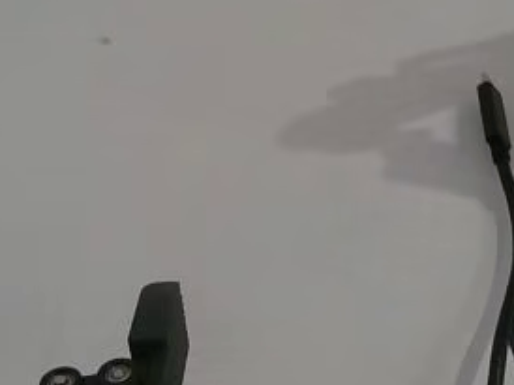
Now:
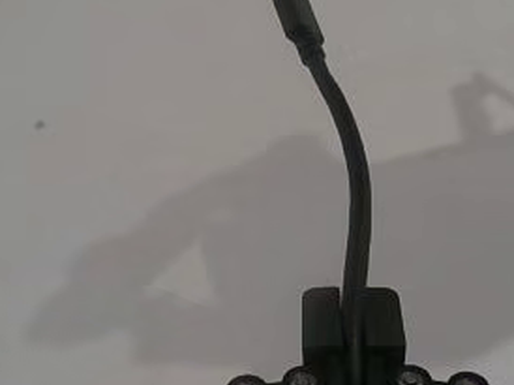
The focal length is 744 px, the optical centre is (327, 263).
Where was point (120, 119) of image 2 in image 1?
[183, 45]
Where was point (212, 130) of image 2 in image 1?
[274, 67]
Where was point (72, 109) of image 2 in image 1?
[135, 30]
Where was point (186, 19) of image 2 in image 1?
out of view
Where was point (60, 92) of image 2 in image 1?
[124, 13]
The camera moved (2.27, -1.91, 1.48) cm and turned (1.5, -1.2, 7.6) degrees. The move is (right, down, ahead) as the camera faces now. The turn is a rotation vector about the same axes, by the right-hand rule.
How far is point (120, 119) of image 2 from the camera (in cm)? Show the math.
Same point in image 1: (183, 45)
Lens distortion: small
Without the rotation = (183, 45) rotated by (-1.5, 1.2, -7.6) degrees = (174, 86)
Parallax in x = 174 - 120 = 54 px
Pixels from centre = 174 - 327 = -153 px
Depth = (focal length * move right - pixels from centre * move ahead) / parallax = (744 * 2.27 - (-153) * 1.48) / 54 = (1688.88 - (-226.44)) / 54 = 1915.32 / 54 = 35.5 cm
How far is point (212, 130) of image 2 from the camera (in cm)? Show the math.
Same point in image 1: (274, 67)
Lens distortion: small
Without the rotation = (274, 67) rotated by (-1.5, 1.2, -7.6) degrees = (266, 96)
Parallax in x = 266 - 212 = 54 px
Pixels from centre = 266 - 327 = -61 px
Depth = (focal length * move right - pixels from centre * move ahead) / parallax = (744 * 2.27 - (-61) * 1.48) / 54 = (1688.88 - (-90.28)) / 54 = 1779.16 / 54 = 32.9 cm
